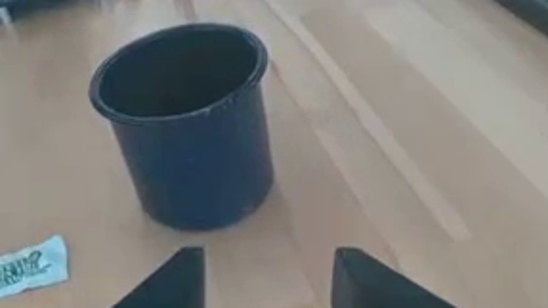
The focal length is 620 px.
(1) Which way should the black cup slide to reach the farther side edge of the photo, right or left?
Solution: right
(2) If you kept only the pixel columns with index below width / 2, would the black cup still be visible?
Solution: yes
